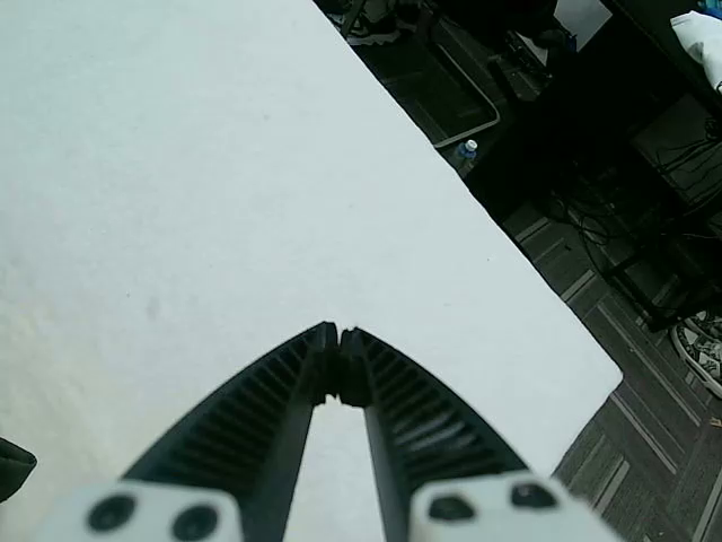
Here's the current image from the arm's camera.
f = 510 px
excess range of the point at column 386, row 125 relative to the bare white table located at column 170, row 169 (cm) ... 12.8
depth at the point at column 601, row 313 (cm) ... 177.3
depth reading for the point at column 466, row 124 (cm) ... 191.9
dist the bare white table located at column 170, row 169 to the point at column 267, row 159 (cm) ... 7.9
